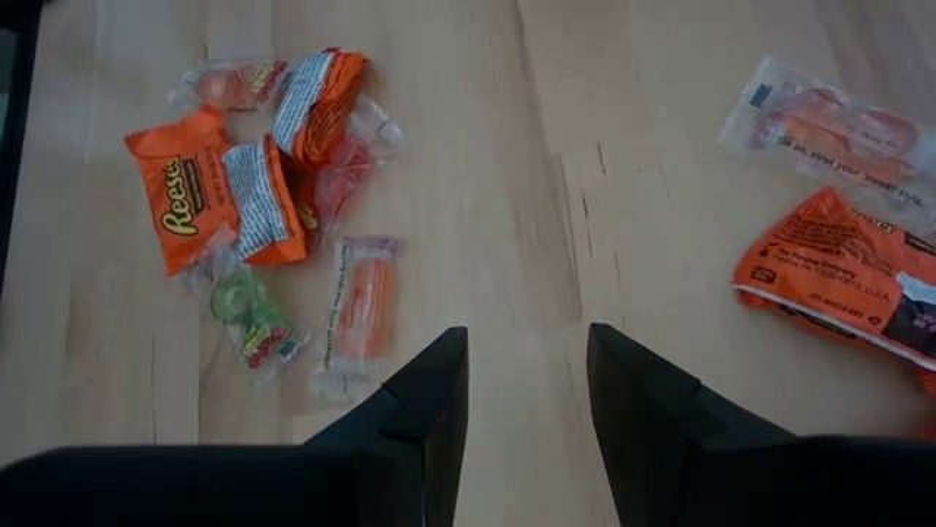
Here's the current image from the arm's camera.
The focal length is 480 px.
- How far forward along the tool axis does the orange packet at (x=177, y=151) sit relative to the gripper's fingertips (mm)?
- About 158 mm, forward only.
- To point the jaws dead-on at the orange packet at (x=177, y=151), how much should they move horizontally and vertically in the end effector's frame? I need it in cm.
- The gripper should go 16.6 cm to the left and 2.4 cm up.
